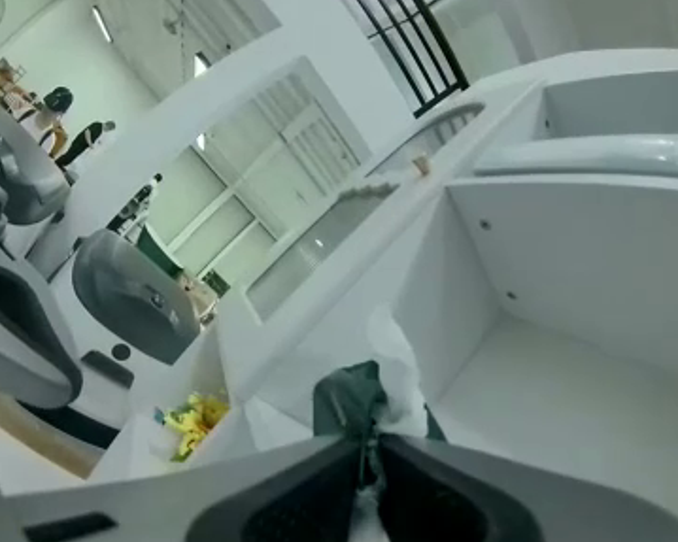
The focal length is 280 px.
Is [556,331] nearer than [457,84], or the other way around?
[556,331]

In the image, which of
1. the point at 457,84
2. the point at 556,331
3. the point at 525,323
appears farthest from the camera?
the point at 457,84

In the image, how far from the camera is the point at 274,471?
7.1 cm

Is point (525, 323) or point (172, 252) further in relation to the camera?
point (172, 252)

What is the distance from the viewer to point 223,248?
6.295 meters

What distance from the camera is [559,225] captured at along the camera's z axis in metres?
0.219

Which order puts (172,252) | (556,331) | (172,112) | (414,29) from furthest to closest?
1. (172,252)
2. (414,29)
3. (172,112)
4. (556,331)

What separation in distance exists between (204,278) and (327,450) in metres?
6.816

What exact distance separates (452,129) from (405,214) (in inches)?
9.59

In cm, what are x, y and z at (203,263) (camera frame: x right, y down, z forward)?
(-306.5, -19.7, 621.0)

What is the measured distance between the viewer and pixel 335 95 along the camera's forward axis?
1560 millimetres

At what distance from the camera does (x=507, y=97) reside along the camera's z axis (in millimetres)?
384

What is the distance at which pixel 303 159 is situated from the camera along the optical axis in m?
2.843

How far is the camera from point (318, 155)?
101.69 inches

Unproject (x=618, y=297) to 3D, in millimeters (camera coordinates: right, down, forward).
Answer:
(275, 21, 207)

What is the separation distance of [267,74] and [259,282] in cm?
144.7

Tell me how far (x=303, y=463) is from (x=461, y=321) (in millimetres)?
341

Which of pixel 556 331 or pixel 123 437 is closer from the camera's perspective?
pixel 556 331

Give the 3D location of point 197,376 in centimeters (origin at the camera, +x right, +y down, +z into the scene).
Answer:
(-26.1, 18.8, 47.6)

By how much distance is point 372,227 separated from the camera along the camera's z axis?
1.029 ft

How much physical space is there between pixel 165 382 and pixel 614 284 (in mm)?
674

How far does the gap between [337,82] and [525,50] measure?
257.5cm

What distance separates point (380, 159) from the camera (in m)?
0.543
